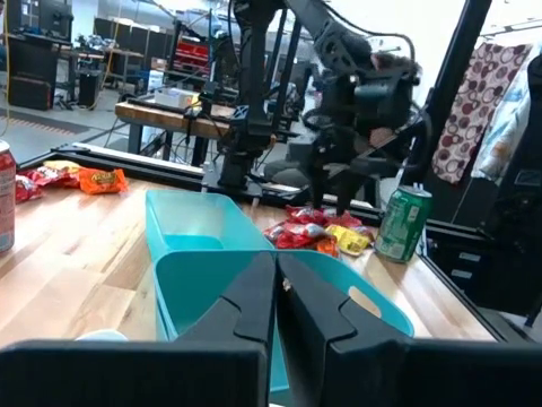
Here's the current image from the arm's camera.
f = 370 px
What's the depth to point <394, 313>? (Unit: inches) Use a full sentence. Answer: The distance between the lens and point <394, 313> is 13.0 inches.
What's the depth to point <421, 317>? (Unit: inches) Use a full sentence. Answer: The distance between the lens and point <421, 317> is 19.4 inches.
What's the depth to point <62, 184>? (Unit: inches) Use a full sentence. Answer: The distance between the lens and point <62, 184> is 23.9 inches.
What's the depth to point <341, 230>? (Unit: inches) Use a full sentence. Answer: The distance between the lens and point <341, 230> is 26.7 inches.
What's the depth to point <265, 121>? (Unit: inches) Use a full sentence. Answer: The distance between the lens and point <265, 121> is 28.7 inches.
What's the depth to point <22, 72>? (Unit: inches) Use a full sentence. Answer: The distance between the lens and point <22, 72> is 184.8 inches.
